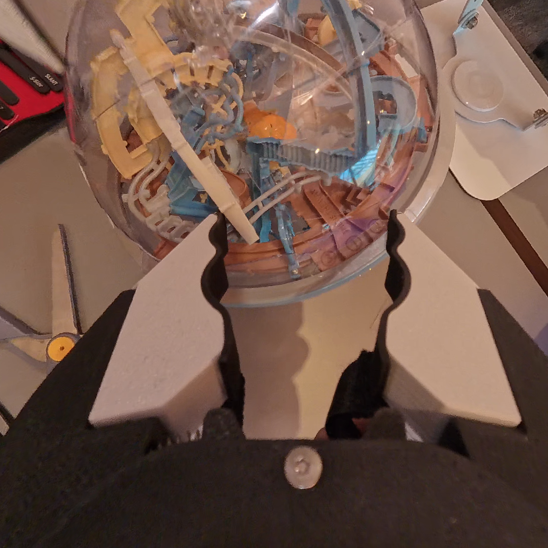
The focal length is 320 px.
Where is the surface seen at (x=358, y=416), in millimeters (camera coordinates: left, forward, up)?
(-45, 170, -72)

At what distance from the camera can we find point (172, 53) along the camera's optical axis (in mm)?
134

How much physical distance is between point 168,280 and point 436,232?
283 mm

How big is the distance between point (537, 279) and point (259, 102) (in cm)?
33.2

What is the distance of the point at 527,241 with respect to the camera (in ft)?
1.004

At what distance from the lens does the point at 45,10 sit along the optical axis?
0.297m

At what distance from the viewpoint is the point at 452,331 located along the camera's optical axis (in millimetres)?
75

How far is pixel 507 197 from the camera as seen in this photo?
1.019 ft

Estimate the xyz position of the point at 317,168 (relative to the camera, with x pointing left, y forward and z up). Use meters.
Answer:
(-0.019, 0.131, 0.045)

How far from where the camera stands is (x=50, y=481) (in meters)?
0.058

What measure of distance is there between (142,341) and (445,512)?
65 millimetres

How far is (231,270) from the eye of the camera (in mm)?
144

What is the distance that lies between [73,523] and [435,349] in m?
0.068

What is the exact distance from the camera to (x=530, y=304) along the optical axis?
0.978 ft

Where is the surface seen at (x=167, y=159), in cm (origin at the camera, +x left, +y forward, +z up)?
(4.6, 14.4, 5.2)

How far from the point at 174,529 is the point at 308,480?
0.020 m

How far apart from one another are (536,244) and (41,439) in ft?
1.314

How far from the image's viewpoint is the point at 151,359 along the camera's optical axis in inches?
2.95
